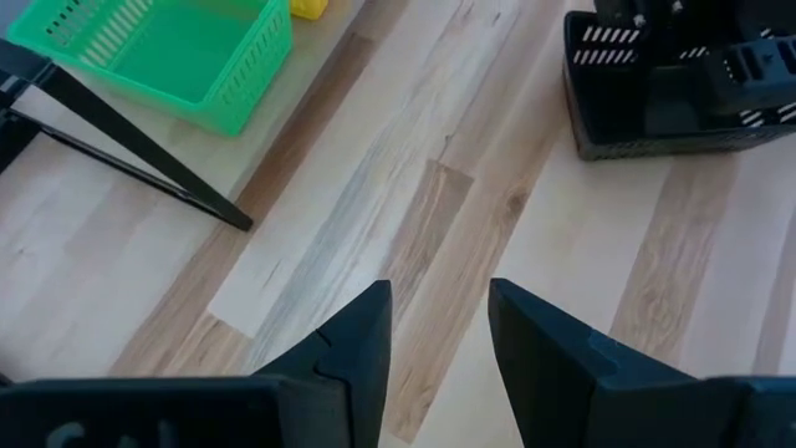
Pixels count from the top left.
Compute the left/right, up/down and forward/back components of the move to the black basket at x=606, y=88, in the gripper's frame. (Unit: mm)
right 148; up 51; forward 233
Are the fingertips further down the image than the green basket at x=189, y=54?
yes
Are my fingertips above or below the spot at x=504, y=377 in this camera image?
above
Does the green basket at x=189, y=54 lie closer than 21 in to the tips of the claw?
yes
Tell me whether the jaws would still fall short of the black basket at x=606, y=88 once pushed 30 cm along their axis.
no
